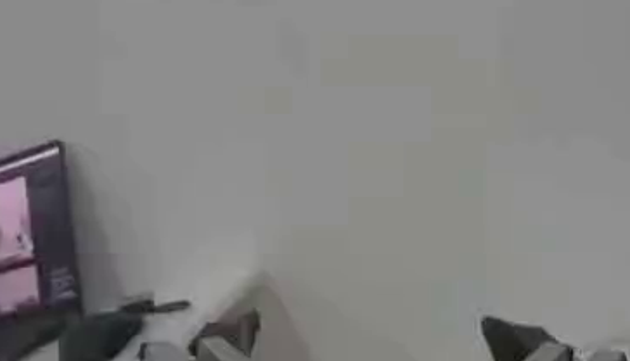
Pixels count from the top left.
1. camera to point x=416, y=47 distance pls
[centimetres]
Point x=416, y=47 appears at a camera distance of 69.5 centimetres.
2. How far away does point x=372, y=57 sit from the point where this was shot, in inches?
Looking through the camera, point x=372, y=57 is about 28.1 inches away.
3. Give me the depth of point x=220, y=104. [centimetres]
Measured from the camera, point x=220, y=104 is 78.4 centimetres away.
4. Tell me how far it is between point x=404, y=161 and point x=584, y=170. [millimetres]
The vector from point x=404, y=161 to point x=584, y=170 has a length of 214 millimetres.
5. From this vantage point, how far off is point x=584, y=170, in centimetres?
The camera is separated from point x=584, y=170 by 65.7 centimetres.
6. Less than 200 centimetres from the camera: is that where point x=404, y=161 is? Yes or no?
yes
